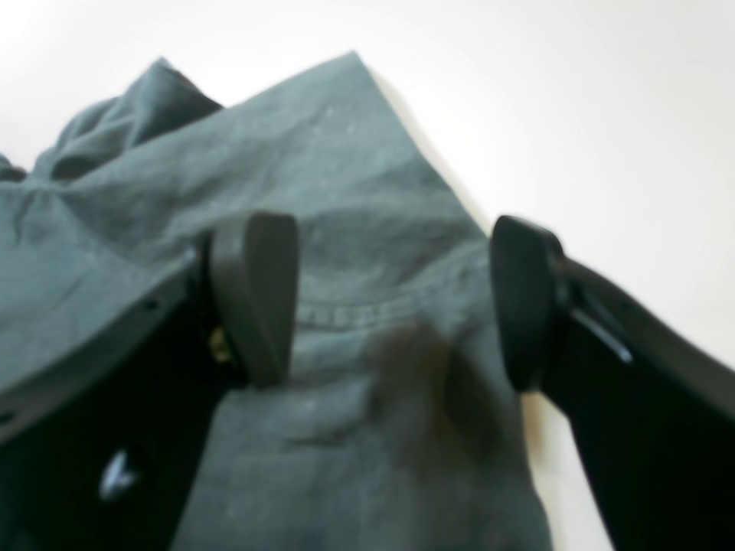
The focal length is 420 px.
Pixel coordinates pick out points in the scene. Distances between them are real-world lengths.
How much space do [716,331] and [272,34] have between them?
0.712 feet

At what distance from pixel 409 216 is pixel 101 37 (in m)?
0.235

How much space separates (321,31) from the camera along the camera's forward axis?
0.197 meters

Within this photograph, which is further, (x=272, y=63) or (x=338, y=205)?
(x=272, y=63)

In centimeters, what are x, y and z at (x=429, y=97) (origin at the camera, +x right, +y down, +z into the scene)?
(2.5, -7.2, 16.8)

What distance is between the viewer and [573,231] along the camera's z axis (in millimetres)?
135

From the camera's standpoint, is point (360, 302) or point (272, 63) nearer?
point (360, 302)

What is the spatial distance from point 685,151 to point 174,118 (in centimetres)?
18.6

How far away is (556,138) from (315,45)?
0.118 m

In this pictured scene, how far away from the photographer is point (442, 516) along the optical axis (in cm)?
10.8

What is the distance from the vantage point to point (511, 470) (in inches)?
4.36

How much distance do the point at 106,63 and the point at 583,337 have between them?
27.7 cm

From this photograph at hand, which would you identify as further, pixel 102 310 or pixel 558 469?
pixel 102 310

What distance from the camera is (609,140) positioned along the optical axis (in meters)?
0.140

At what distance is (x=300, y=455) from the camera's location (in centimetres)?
12.8

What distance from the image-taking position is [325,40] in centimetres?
19.4

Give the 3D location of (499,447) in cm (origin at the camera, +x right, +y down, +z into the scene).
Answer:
(3.5, 4.5, 10.8)

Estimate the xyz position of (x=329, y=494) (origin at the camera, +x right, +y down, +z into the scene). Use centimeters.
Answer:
(-1.1, 6.3, 12.1)

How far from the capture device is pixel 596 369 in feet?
0.231

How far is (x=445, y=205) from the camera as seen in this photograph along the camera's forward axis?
13.3 cm

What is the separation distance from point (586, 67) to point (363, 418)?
0.485 feet
